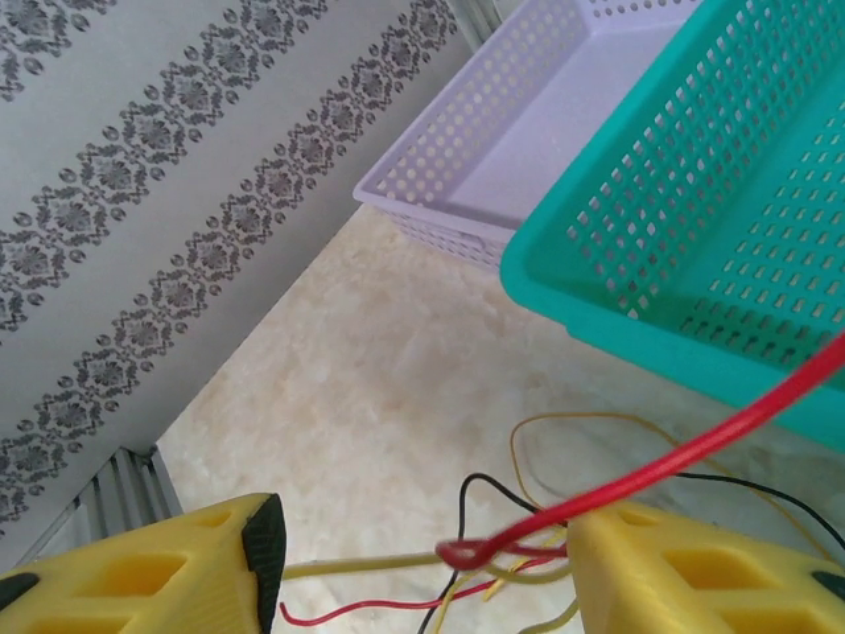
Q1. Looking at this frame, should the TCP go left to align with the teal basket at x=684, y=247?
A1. no

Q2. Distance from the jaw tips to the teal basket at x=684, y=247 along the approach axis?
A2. I'd say 23.2cm.

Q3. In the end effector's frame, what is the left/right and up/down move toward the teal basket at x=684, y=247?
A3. It's 15.9cm right and 2.3cm down.

